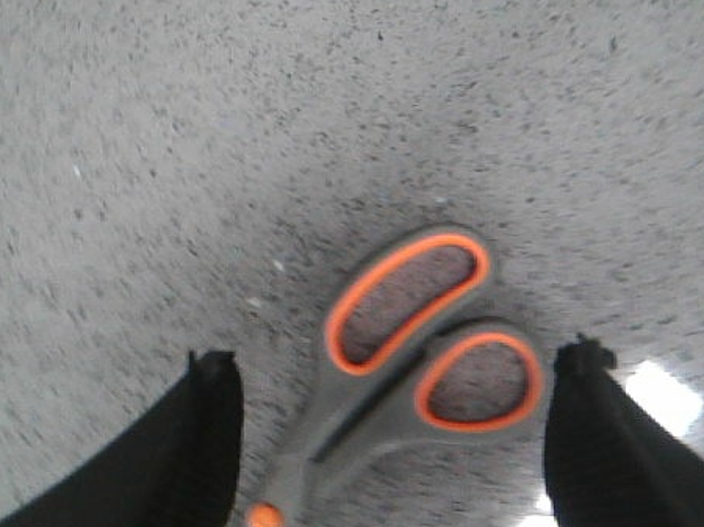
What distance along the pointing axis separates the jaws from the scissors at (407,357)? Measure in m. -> 0.136 meters along the approach axis.
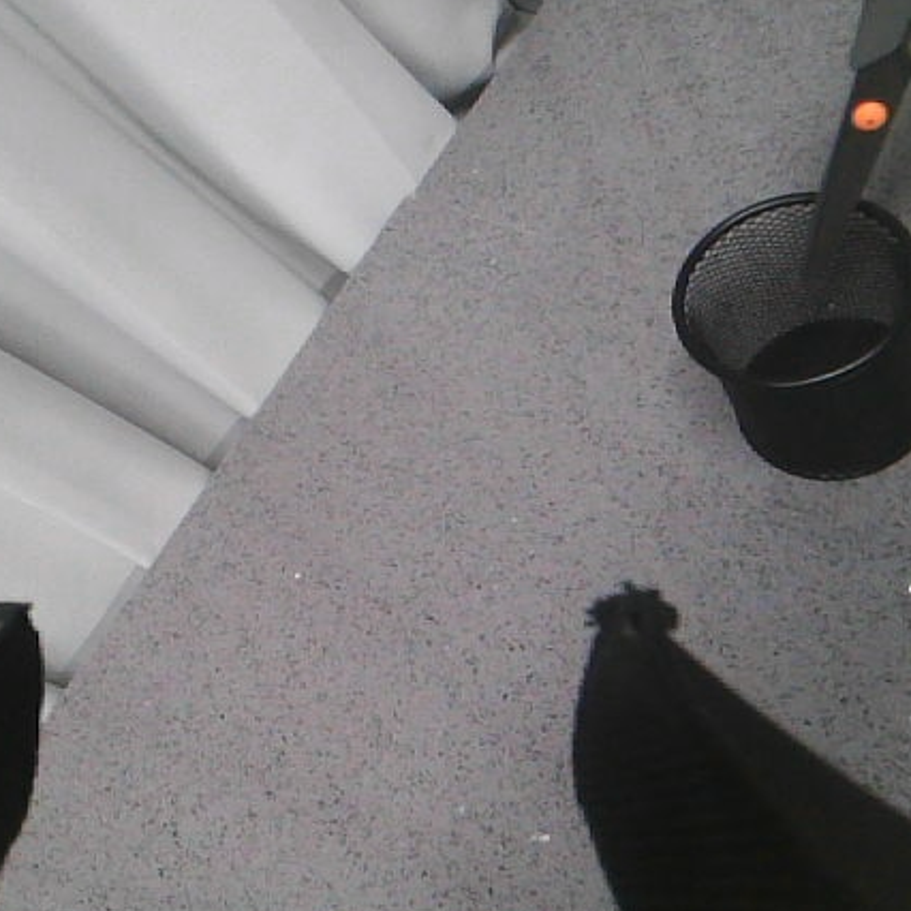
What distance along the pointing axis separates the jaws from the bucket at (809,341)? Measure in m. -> 0.370 meters along the approach axis.
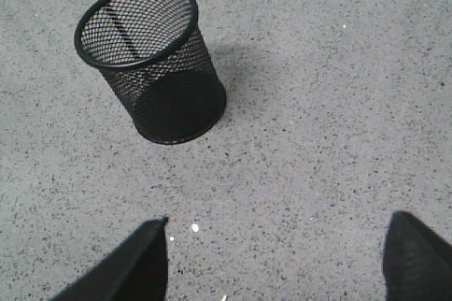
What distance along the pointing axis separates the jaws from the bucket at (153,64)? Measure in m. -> 0.200 meters along the approach axis.
